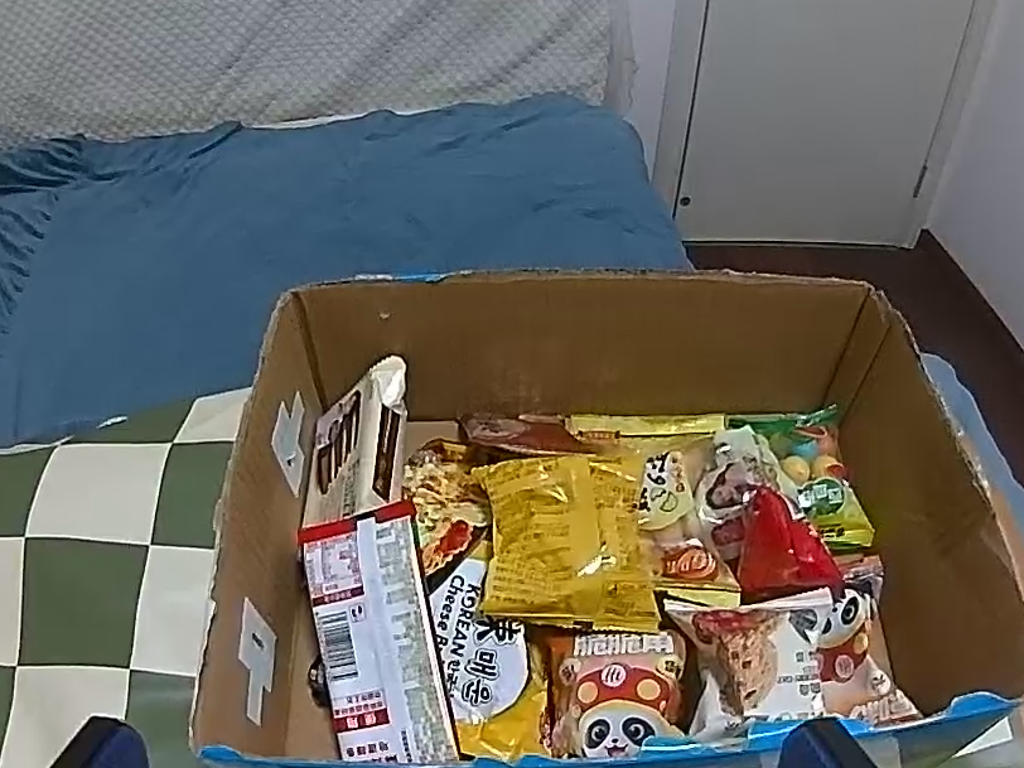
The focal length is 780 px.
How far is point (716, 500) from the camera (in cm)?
35.8
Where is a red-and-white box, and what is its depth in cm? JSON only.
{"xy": [373, 638], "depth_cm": 31.1}
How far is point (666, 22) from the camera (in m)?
1.268
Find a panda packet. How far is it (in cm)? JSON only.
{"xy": [613, 676], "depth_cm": 29.9}
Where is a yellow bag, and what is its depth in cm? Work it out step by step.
Pixel: (563, 537)
Opposite edges: (491, 550), (643, 540)
Size in pixels = √((643 − 491)² + (550 − 540)²) = 152 px
Physical size ≈ 6.6 cm
Distance = focal length × physical size / size in pixels = 780 × 6.6 / 152 = 33.9 cm
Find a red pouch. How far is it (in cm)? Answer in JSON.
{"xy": [783, 544], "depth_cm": 32.3}
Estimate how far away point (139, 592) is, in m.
0.344
